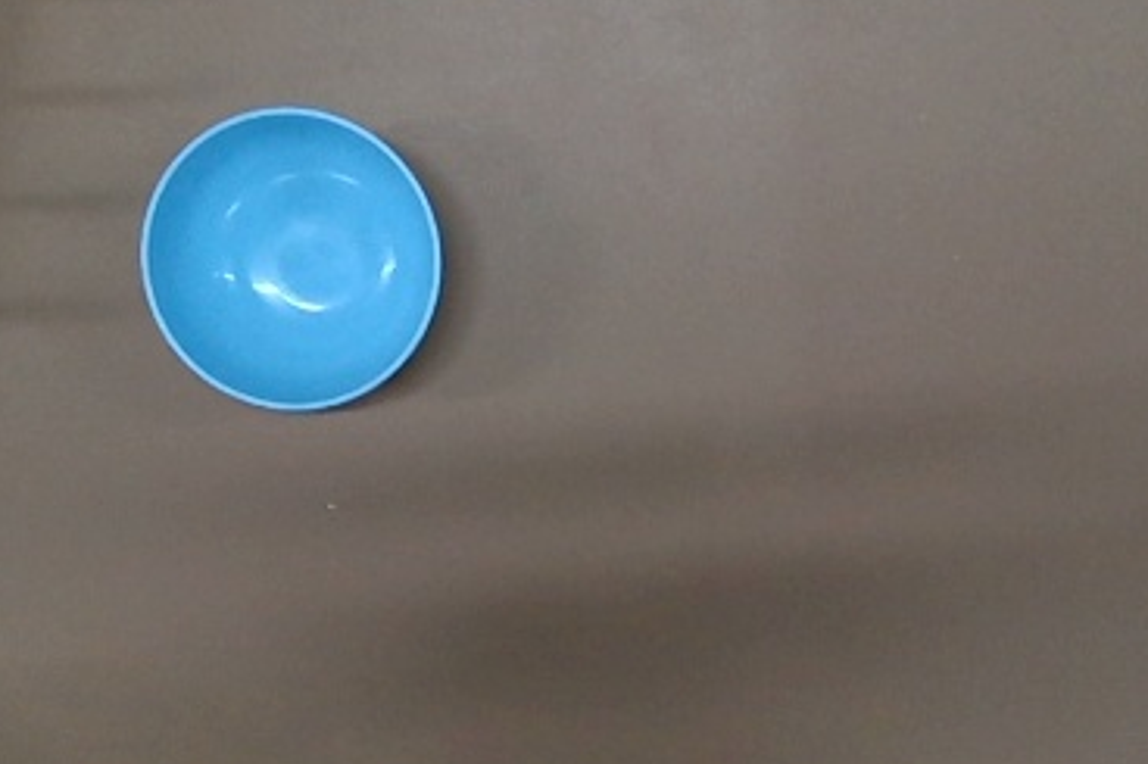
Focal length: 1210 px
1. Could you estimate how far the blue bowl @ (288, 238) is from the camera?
I'd estimate 57.6 centimeters.
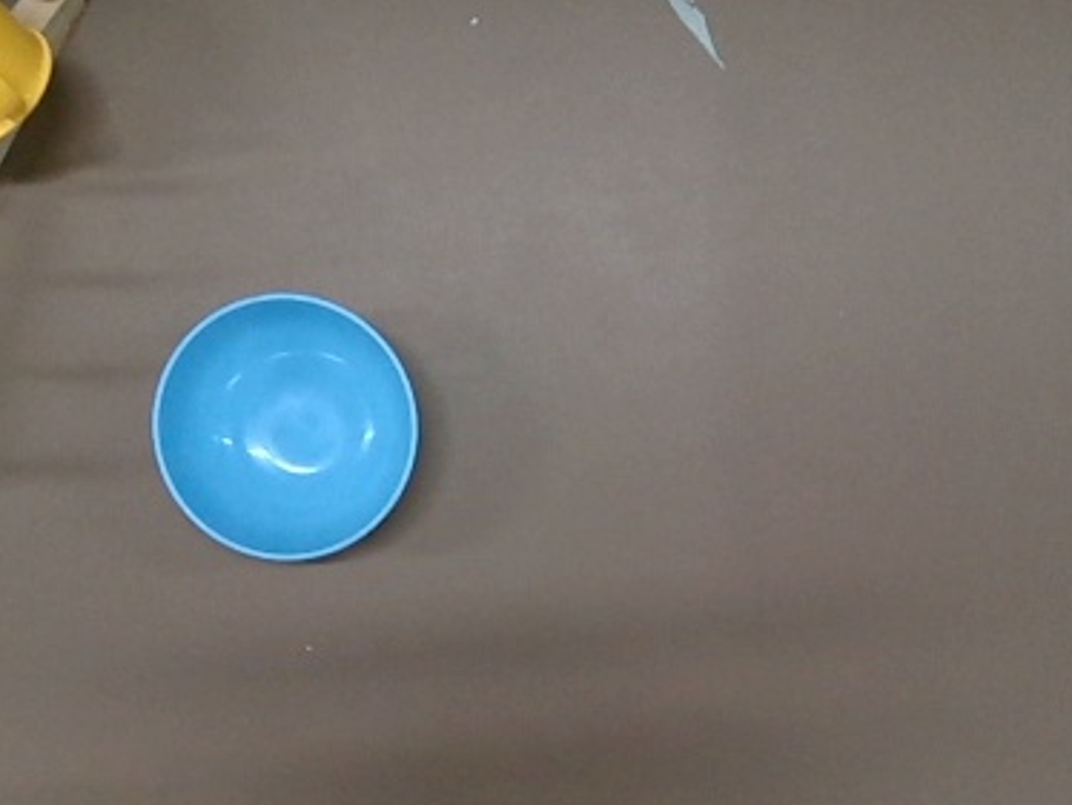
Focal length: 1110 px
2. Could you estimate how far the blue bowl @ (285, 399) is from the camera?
I'd estimate 59.8 centimeters.
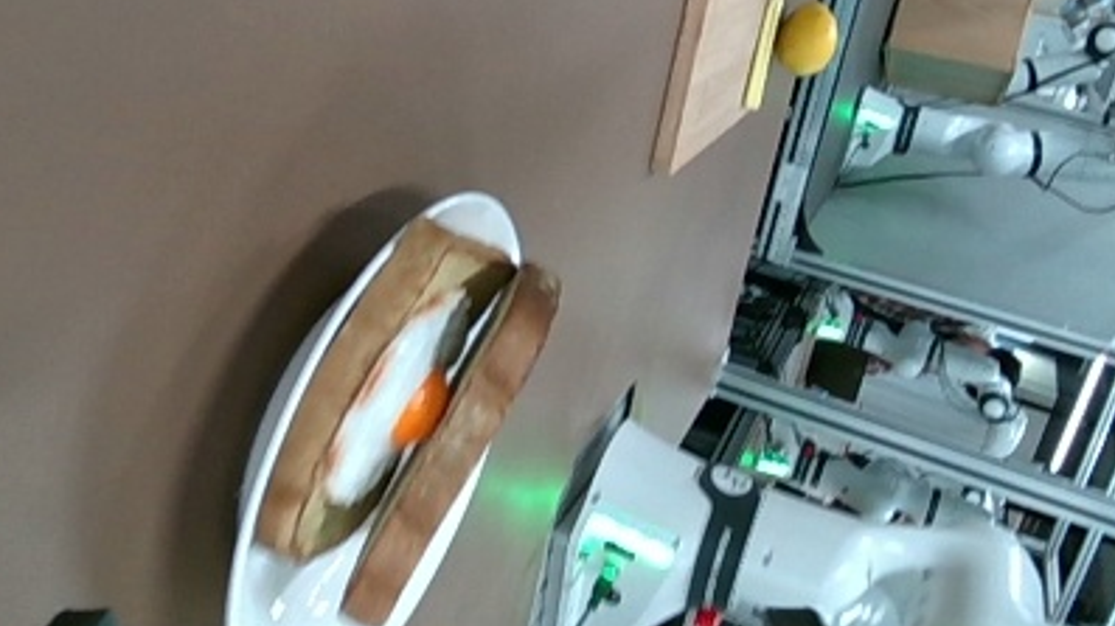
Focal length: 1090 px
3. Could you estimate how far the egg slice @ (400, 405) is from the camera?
I'd estimate 39.1 centimeters.
